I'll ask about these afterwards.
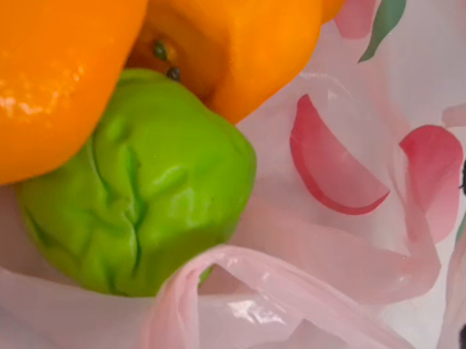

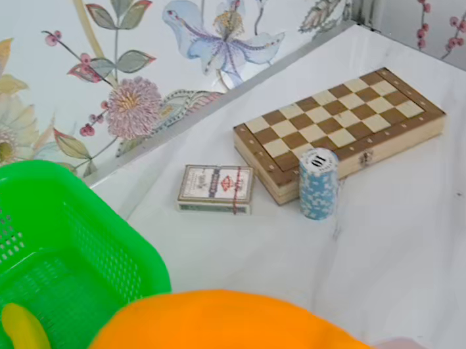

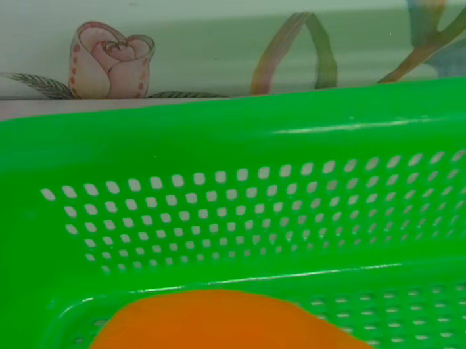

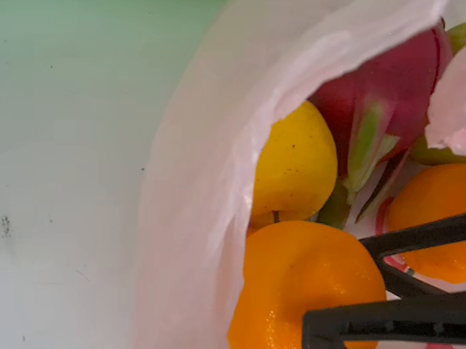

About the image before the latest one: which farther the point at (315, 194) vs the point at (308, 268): The point at (308, 268)
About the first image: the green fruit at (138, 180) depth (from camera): 11.3 cm
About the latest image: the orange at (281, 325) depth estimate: 17.4 cm
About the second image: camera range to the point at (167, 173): 58.0 cm
